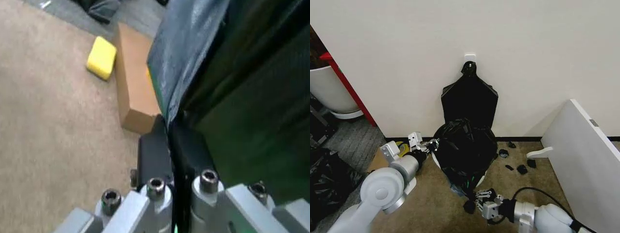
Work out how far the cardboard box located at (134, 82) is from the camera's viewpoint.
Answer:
About 60.6 cm
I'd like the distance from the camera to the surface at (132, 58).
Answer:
About 66.1 cm
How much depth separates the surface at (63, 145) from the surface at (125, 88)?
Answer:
About 14.8 cm
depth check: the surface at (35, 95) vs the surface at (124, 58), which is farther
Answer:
The surface at (124, 58)
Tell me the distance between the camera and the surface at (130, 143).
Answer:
About 56.1 cm
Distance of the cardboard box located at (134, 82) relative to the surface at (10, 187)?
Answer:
About 35.9 cm
